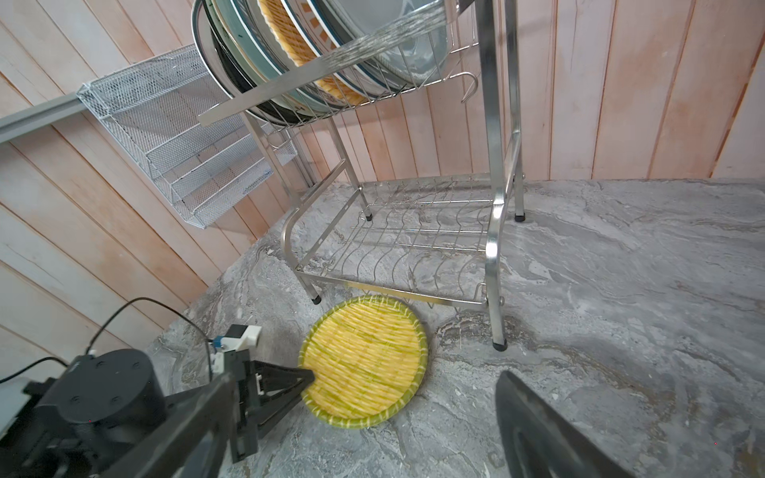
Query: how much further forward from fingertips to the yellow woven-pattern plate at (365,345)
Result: About 210mm.
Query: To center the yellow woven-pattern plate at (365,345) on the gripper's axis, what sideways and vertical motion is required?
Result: 5mm right, 214mm down.
